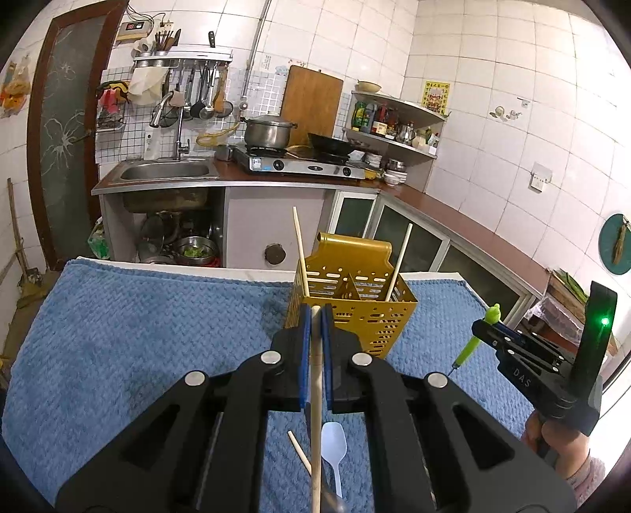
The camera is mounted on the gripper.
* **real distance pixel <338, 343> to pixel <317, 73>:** 1777 mm
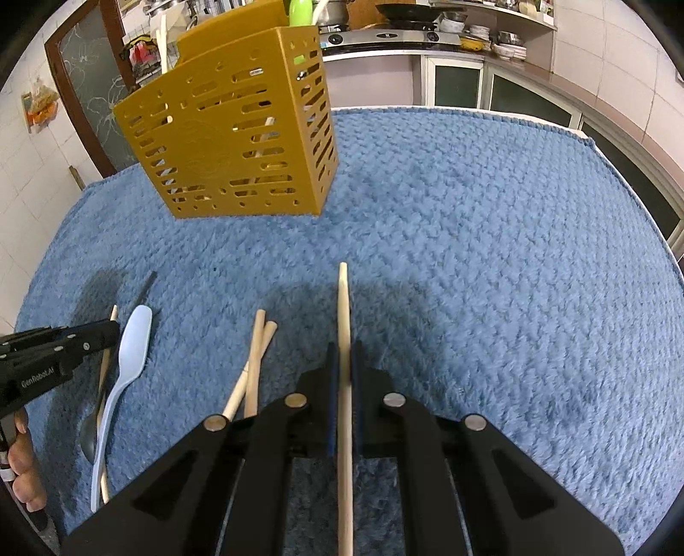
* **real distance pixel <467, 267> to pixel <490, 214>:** 56 mm
